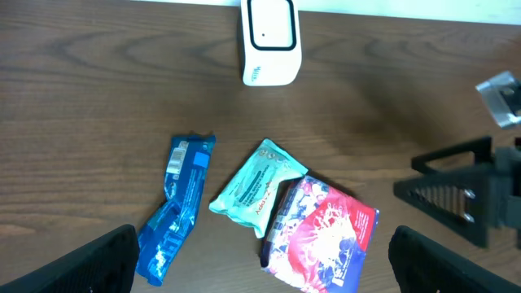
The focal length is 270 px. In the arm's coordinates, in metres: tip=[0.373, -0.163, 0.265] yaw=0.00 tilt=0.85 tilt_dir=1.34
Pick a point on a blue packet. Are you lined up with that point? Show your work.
Blue packet: at (167, 229)
Spot straight below the gripper: (207, 245)
Offset right in the picture ≈ -0.050 m
Offset up in the picture ≈ 0.018 m
Picture right, in the arm's axes = (cos(yaw), sin(yaw)) = (cos(0.00), sin(0.00)) = (1.000, 0.000)
Picture up, in the arm's axes = (-sin(yaw), cos(yaw)) = (0.000, 1.000)
Move = offset right · picture right + offset up · picture up = -0.050 · (1.000, 0.000) + 0.018 · (0.000, 1.000) = (-0.050, 0.018) m
Goal = tip + move = (0.373, -0.163) + (-0.050, 0.018) = (0.323, -0.145) m
Distance to move = √((-0.050)² + 0.018²) = 0.053 m
Lined up (within 0.02 m)? 0.053 ≥ 0.02, so no
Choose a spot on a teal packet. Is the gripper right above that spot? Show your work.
Teal packet: at (245, 200)
Spot straight below the gripper: (207, 245)
Offset right in the picture ≈ 0.043 m
Offset up in the picture ≈ 0.056 m
Picture right, in the arm's axes = (cos(yaw), sin(yaw)) = (cos(0.00), sin(0.00)) = (1.000, 0.000)
Picture up, in the arm's axes = (-sin(yaw), cos(yaw)) = (0.000, 1.000)
Move = offset right · picture right + offset up · picture up = 0.043 · (1.000, 0.000) + 0.056 · (0.000, 1.000) = (0.043, 0.056) m
Goal = tip + move = (0.373, -0.163) + (0.043, 0.056) = (0.416, -0.107) m
Distance to move = √(0.043² + 0.056²) = 0.071 m
Lined up (within 0.02 m)? 0.071 ≥ 0.02, so no
